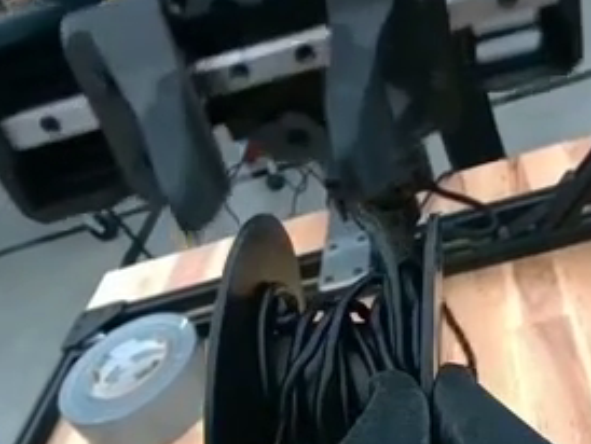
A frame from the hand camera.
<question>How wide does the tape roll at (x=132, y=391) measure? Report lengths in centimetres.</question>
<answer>12.5 cm</answer>
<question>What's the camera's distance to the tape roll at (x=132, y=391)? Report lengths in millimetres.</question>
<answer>594 mm</answer>
